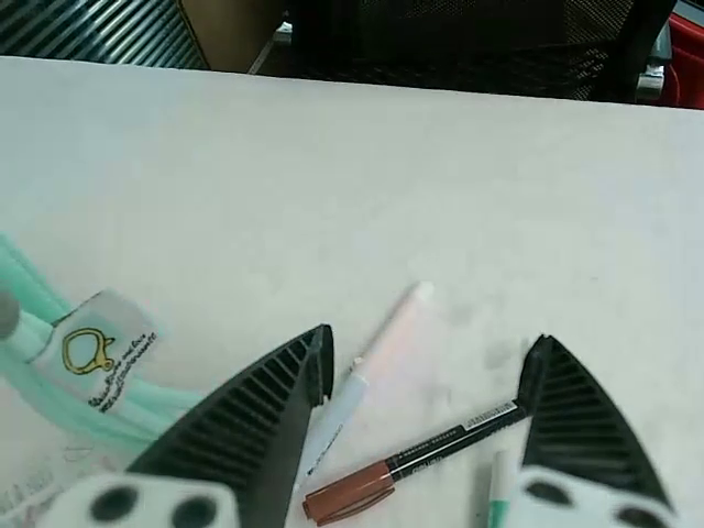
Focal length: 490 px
Operator: Looking at this photo, what's the depth of point (596, 254) (inches)? A rough figure will do. Answer in JSON.
Robot: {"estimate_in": 12}
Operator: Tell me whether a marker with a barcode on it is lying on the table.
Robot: Yes, a marker with a barcode is lying on the table.
Operator: Is the brown cap @ (353, 492) nearer to the camera than point (487, 62), or the other way round? Answer in JSON.
Robot: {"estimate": "brown cap @ (353, 492)"}
Operator: What depth would a depth sensor at the camera report for point (391, 494) (inches)? A rough figure will do. Answer in JSON.
Robot: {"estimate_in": 9}
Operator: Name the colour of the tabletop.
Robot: White
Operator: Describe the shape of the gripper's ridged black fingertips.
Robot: Roughly triangular, tapering to a point
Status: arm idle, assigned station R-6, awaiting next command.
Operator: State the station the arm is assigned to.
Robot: The arm is assigned to station R-6.
Operator: For this image, determine the depth of the slim white pen @ (349, 387). I need it in inches. A rough figure will do. Answer in JSON.
Robot: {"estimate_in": 10}
